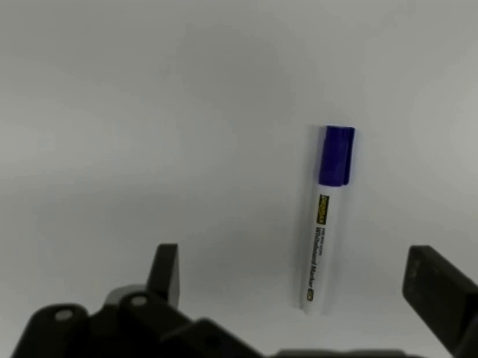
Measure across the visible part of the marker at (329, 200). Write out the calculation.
True size: about 13.5 cm
Edge pixels: (310, 314), (342, 127)
Size in pixels = sqrt((342 - 310)^2 + (314 - 127)^2) = 190 px
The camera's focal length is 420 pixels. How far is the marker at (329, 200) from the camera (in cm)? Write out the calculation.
Depth = focal length * true size / size in pixels = 420 * 13.5 / 190 = 29.8 cm
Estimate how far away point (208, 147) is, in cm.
28.2
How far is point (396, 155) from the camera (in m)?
0.280
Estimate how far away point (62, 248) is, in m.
0.301
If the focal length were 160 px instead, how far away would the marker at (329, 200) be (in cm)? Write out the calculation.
Depth = focal length * true size / size in pixels = 160 * 13.5 / 190 = 11.4 cm
